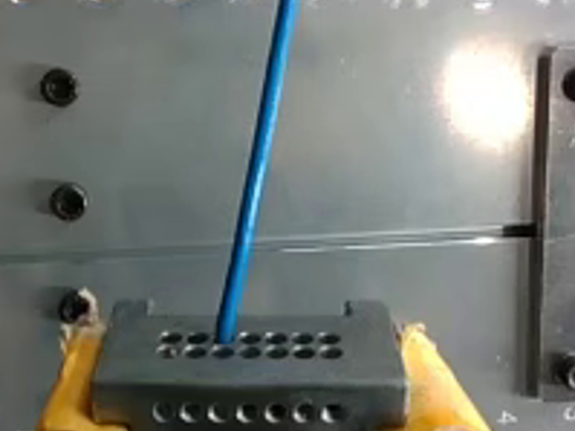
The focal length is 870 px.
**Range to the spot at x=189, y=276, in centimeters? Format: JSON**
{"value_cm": 24.0}

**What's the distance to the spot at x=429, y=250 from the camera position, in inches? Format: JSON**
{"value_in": 9.7}

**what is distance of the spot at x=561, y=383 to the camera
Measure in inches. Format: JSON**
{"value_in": 10.0}

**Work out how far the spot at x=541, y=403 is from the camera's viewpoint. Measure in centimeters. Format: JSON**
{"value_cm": 26.0}

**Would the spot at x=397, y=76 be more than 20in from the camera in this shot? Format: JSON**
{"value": false}

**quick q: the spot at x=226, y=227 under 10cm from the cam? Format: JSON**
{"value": false}

